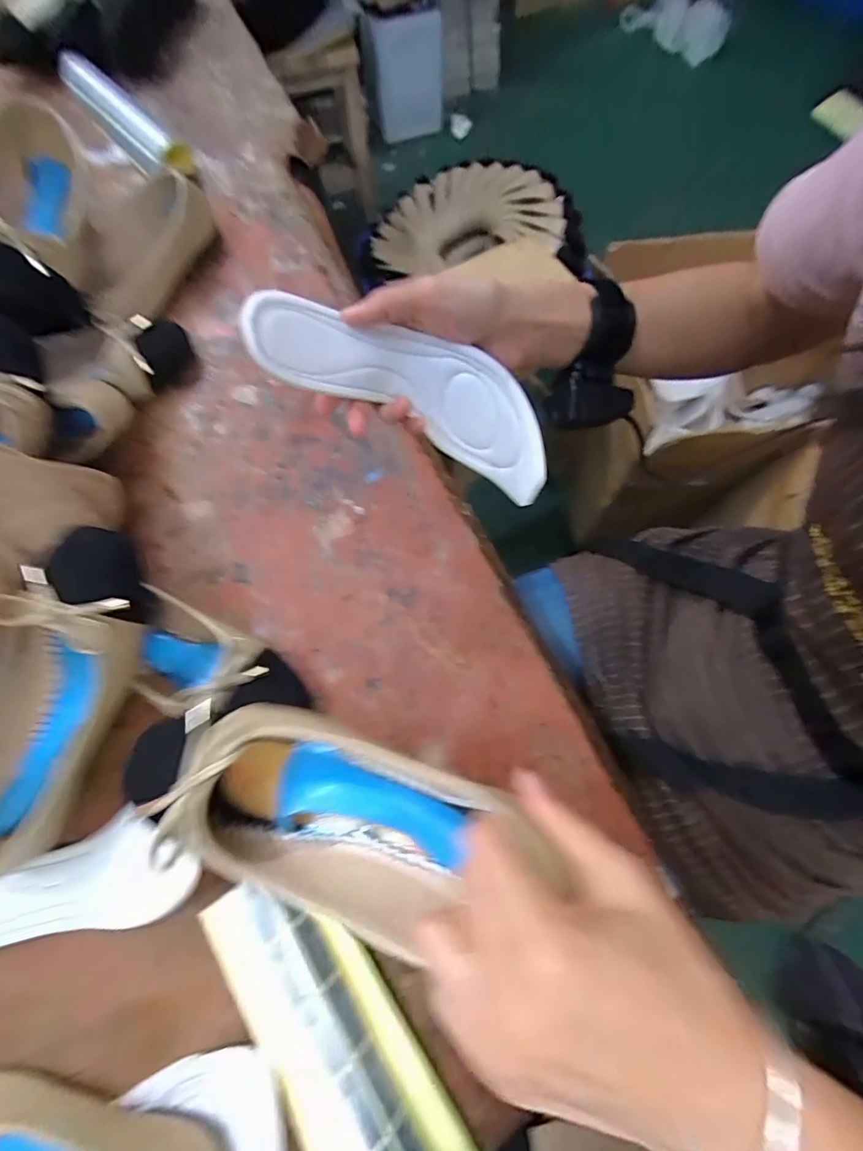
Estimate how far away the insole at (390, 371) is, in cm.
30.7
